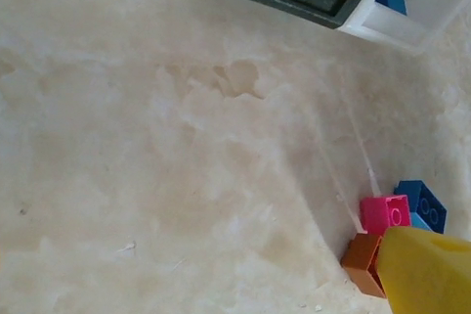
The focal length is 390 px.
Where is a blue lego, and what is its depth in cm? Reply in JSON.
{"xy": [423, 203], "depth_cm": 32.7}
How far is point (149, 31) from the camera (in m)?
0.229
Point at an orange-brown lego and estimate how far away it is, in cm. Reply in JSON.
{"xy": [359, 261], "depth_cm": 27.5}
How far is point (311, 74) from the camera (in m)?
0.307
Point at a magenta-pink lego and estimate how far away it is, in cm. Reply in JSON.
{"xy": [380, 212], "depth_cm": 29.5}
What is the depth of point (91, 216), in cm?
19.0
